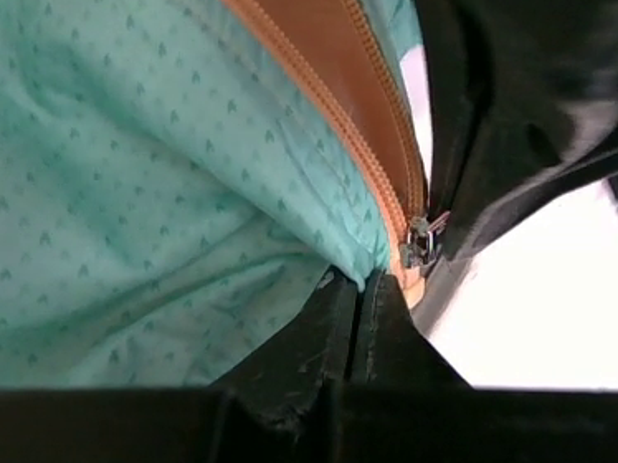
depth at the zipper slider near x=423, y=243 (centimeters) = 15.6
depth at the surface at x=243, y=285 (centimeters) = 17.2
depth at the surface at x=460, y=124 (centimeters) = 12.2
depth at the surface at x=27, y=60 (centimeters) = 16.0
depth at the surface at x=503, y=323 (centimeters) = 29.6
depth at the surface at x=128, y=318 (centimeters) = 17.0
